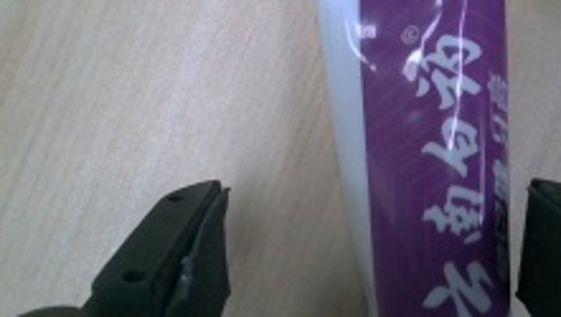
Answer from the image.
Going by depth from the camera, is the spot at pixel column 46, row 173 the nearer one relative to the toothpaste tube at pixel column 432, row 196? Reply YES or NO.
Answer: NO
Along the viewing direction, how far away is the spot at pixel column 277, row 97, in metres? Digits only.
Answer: 0.122
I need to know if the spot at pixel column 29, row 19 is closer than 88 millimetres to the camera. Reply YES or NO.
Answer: NO
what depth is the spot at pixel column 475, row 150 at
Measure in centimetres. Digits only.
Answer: 9.2
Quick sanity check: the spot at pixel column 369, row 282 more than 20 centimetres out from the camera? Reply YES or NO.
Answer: NO
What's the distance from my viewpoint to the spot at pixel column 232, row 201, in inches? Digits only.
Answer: 4.8
